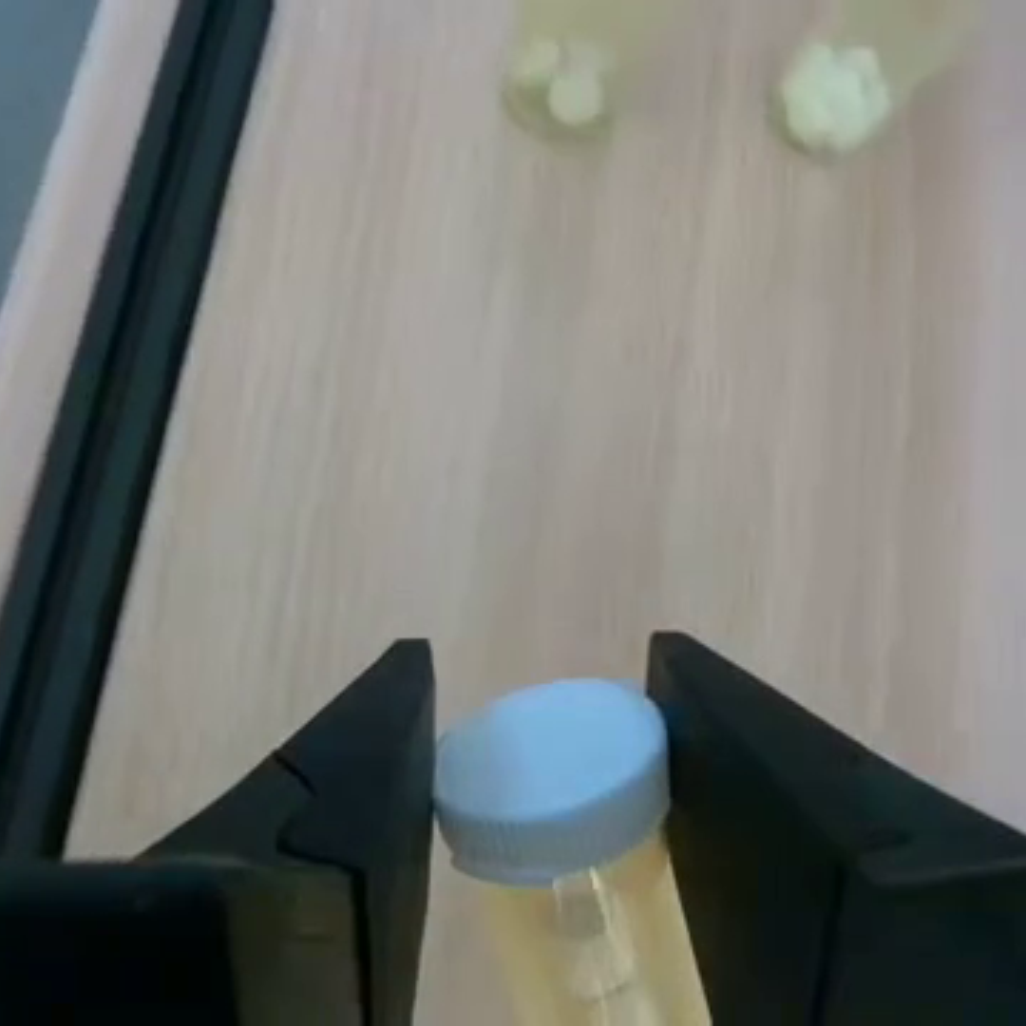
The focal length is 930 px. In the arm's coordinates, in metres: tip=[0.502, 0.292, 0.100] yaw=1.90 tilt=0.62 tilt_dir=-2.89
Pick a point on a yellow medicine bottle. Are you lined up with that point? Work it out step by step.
Yellow medicine bottle: pixel (557, 785)
Spot straight below the gripper: (532, 683)
Offset right in the image ≈ 0.001 m
Offset up in the image ≈ -0.011 m
Image right, in the arm's axes = (cos(yaw), sin(yaw)) = (cos(1.90), sin(1.90)) = (-0.323, 0.946)
Image up, in the arm's axes = (-sin(yaw), cos(yaw)) = (-0.946, -0.323)
Move = offset right × image right + offset up × image up = 0.001 × (-0.323, 0.946) + (-0.011) × (-0.946, -0.323) = (0.010, 0.004) m
New position = tip + move = (0.502, 0.292) + (0.010, 0.004) = (0.512, 0.296) m
Length of the move = √(0.010² + 0.004²) = 0.011 m
Lined up (within 0.02 m)? 0.011 < 0.02, so yes
